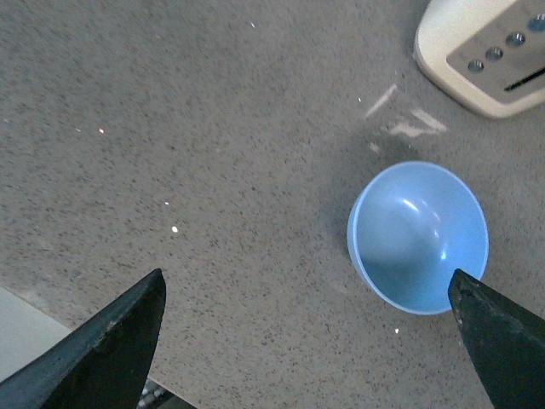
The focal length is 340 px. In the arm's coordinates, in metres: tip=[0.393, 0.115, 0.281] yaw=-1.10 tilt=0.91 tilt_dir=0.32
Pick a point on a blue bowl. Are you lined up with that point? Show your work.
Blue bowl: pixel (417, 223)
Spot straight below the gripper: (229, 321)
Gap right in the picture ≈ 0.176 m
Gap up in the picture ≈ 0.094 m
Picture right, in the arm's axes = (cos(yaw), sin(yaw)) = (cos(-1.10), sin(-1.10)) = (0.454, -0.891)
Picture up, in the arm's axes = (-sin(yaw), cos(yaw)) = (0.891, 0.454)
Move = gap right × picture right + gap up × picture up = 0.176 × (0.454, -0.891) + 0.094 × (0.891, 0.454) = (0.164, -0.114) m
Target = tip + move = (0.393, 0.115) + (0.164, -0.114) = (0.557, 0.001) m
Distance to move = √(0.164² + (-0.114)²) = 0.200 m
Lined up (within 0.02 m)? 0.200 ≥ 0.02, so no
